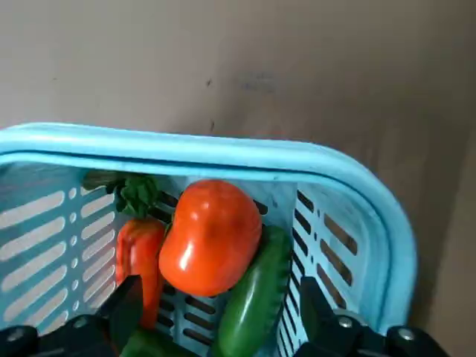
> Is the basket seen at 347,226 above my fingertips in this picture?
Yes.
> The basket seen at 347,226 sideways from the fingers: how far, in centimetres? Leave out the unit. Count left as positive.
-6.3
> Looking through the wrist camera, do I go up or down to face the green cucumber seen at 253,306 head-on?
down
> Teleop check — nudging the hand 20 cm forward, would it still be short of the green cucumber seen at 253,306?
No.
